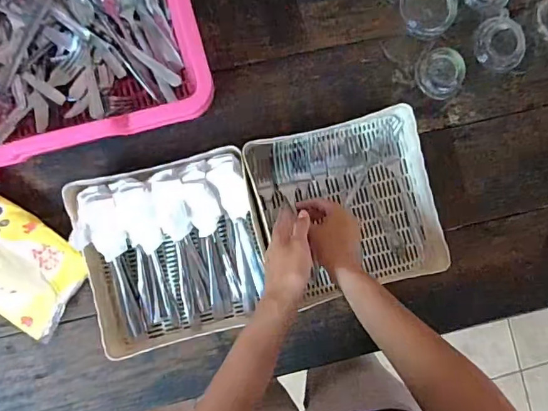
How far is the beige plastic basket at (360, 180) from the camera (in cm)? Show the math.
Endpoints: (262, 228), (429, 185)
Actual size ≈ 22.0 cm
Size in pixels = √((429 − 262)² + (228 − 185)²) = 172 px
Focal length ≈ 470 px
Depth = focal length × actual size ÷ size in pixels = 470 × 22.0 ÷ 172 = 60.1 cm
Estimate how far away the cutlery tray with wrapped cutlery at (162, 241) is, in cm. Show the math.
Endpoints: (69, 241), (253, 198)
Actual size ≈ 23.3 cm
Size in pixels = √((253 − 69)² + (241 − 198)²) = 189 px
Depth = focal length × actual size ÷ size in pixels = 470 × 23.3 ÷ 189 = 57.9 cm
